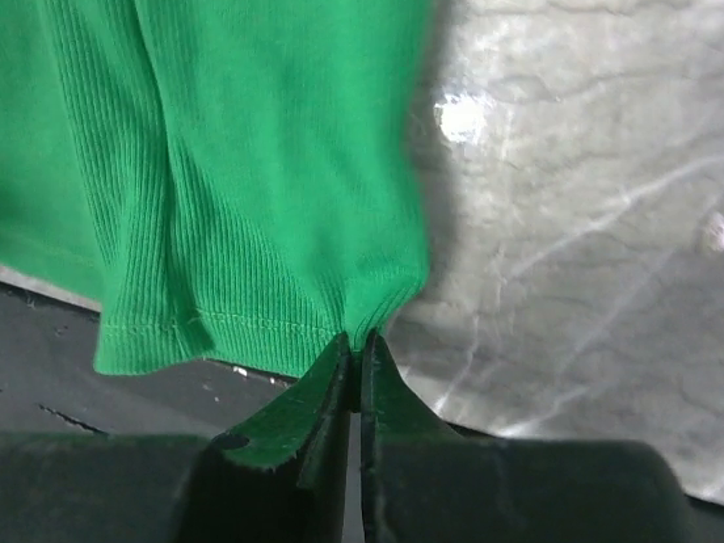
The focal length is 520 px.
1. How far from the camera would you say the point at (142, 244) is?
14.7 cm
2. How far from the camera would you say the point at (508, 328) is?
13.3 cm
3. How far from the camera would you say the point at (110, 324) is?
15.3 cm
